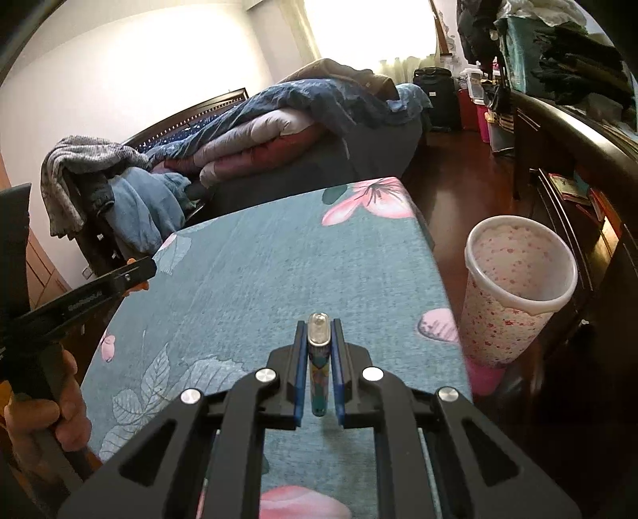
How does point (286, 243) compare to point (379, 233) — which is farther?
point (286, 243)

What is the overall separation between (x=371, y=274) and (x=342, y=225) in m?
0.112

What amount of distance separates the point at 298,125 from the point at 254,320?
0.514 m

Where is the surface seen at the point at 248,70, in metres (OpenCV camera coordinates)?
(-0.960, -2.602, 2.398)

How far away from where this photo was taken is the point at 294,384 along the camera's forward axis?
2.80 inches

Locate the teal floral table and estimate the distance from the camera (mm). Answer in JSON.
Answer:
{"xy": [279, 260], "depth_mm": 325}

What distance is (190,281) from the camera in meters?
0.359

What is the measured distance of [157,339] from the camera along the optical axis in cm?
27.8

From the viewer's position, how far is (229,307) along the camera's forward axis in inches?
11.22

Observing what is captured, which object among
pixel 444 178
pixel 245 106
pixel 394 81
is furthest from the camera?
pixel 394 81

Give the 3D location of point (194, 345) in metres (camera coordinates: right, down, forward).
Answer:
(-0.148, 0.095, 0.250)

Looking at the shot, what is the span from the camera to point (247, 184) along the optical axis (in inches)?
30.29

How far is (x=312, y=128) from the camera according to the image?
0.588 m

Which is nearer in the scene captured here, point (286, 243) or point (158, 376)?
point (158, 376)

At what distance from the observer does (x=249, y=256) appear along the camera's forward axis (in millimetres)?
357

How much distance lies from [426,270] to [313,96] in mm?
531

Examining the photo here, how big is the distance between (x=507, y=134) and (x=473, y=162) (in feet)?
1.319

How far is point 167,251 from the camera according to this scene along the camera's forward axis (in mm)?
492
